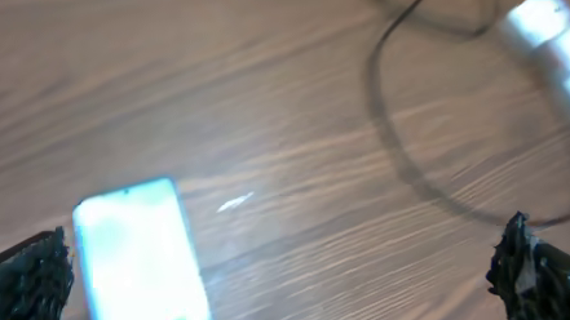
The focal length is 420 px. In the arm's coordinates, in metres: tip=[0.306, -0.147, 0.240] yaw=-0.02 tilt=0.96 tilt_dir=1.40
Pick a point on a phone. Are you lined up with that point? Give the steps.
Phone: at (137, 261)
Where the gripper would land, going straight down: (194, 305)
Error right in the picture ≈ -0.045 m
Error up in the picture ≈ 0.030 m
Picture right, in the arm's axes = (cos(yaw), sin(yaw)) = (cos(-0.02), sin(-0.02)) = (1.000, -0.020)
Picture up, in the arm's axes = (-sin(yaw), cos(yaw)) = (0.020, 1.000)
Move = error right × picture right + error up × picture up = -0.045 × (1.000, -0.020) + 0.030 × (0.020, 1.000) = (-0.044, 0.031) m
New position = tip + move = (0.306, -0.147) + (-0.044, 0.031) = (0.262, -0.116) m
Length of the move = √((-0.044)² + 0.031²) = 0.054 m
Lined up (within 0.02 m)? 0.054 ≥ 0.02, so no
